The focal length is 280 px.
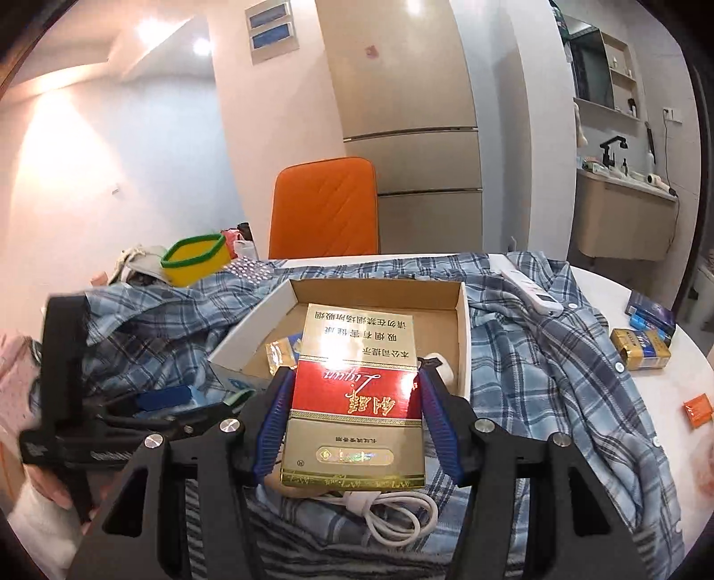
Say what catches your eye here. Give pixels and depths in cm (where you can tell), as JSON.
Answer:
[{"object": "open cardboard box", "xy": [463, 321], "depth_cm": 25.9}, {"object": "white cable", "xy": [392, 512]}, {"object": "orange packet", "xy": [698, 411]}, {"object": "white power strip", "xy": [531, 290], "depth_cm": 28.7}]

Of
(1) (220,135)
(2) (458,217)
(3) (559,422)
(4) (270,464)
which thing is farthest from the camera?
(1) (220,135)

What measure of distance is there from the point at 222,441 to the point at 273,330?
29.0 cm

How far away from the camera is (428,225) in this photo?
105.7 centimetres

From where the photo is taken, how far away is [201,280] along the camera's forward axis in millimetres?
434

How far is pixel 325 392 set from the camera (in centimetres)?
11.0

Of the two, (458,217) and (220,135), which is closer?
(458,217)

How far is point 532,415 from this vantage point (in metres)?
0.189

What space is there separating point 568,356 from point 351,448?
9.22 inches

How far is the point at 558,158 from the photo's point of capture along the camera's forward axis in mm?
798

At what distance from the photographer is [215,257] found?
45.8cm

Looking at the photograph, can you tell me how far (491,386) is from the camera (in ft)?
0.695

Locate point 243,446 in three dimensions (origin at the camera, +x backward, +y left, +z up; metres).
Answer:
(-0.069, 0.034, -0.043)

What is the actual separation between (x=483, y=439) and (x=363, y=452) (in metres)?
0.048

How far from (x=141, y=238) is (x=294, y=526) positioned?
2824 millimetres

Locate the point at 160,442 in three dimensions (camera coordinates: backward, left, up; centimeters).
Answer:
(-5.9, 6.0, -4.3)

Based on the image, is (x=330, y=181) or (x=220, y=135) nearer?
(x=330, y=181)

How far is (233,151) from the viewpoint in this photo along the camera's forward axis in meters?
1.495
